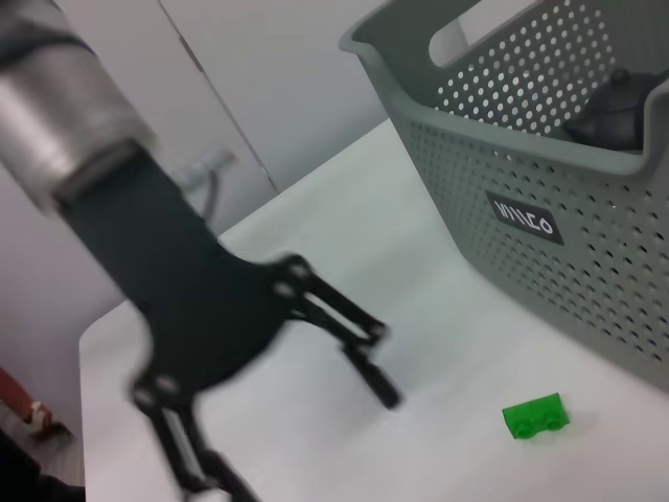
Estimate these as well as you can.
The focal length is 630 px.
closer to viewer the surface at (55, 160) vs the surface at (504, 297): The surface at (55, 160)
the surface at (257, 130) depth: 78.6 cm
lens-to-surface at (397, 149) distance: 72.0 cm
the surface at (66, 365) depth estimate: 77.6 cm
